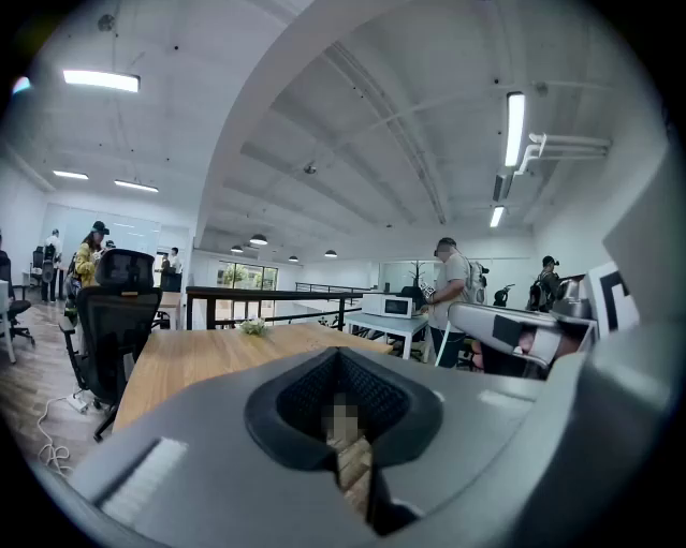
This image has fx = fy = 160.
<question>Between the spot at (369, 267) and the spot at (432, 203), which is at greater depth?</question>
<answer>the spot at (369, 267)</answer>
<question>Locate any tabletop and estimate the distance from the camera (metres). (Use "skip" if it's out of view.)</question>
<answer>(204, 357), 0.52 meters</answer>
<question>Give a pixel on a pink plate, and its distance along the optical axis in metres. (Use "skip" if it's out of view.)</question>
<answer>skip</answer>
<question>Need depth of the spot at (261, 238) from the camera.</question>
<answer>4.18 meters</answer>
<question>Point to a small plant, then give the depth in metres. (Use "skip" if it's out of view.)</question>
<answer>(253, 328), 0.93 meters</answer>
